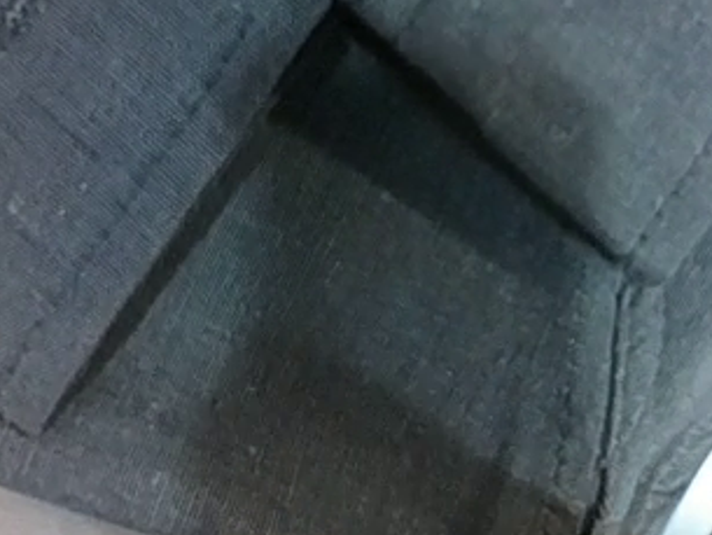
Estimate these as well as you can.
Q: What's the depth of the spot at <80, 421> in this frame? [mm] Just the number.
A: 84
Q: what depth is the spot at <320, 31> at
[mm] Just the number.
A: 86
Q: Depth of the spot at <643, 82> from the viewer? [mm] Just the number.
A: 86
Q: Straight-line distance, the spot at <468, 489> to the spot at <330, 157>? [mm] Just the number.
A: 43
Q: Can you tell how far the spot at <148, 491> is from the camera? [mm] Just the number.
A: 87
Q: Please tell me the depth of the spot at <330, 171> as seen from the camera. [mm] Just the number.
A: 86
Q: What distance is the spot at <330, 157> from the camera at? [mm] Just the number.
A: 85
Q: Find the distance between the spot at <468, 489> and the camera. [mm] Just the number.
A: 94
